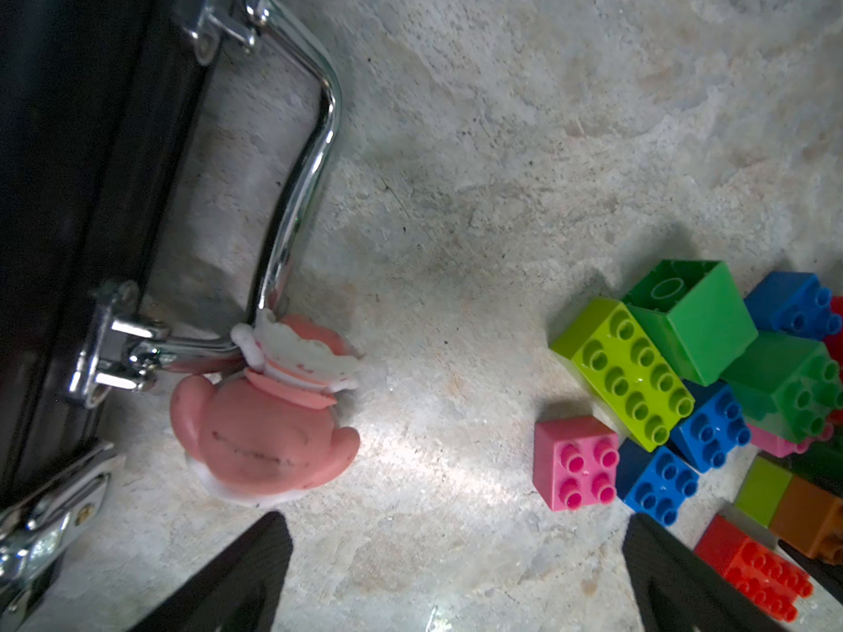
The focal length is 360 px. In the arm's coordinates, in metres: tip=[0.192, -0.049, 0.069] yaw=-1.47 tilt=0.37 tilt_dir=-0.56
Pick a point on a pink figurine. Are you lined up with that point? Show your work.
Pink figurine: at (264, 433)
Where the gripper would land: (423, 421)
Error right in the picture ≈ -0.053 m
Error up in the picture ≈ 0.017 m (as if seen from straight overhead; perspective puts the point's pixel below the landing spot)
Picture right, in the arm's axes = (cos(yaw), sin(yaw)) = (cos(-1.47), sin(-1.47)) = (0.101, -0.995)
Picture up, in the arm's axes = (-sin(yaw), cos(yaw)) = (0.995, 0.101)
Move = error right × picture right + error up × picture up = -0.053 × (0.101, -0.995) + 0.017 × (0.995, 0.101) = (0.012, 0.054) m
New position = tip + move = (0.192, -0.049) + (0.012, 0.054) = (0.204, 0.005) m
Length of the move = √(0.012² + 0.054²) = 0.055 m
Lined up (within 0.02 m)? 0.055 ≥ 0.02, so no
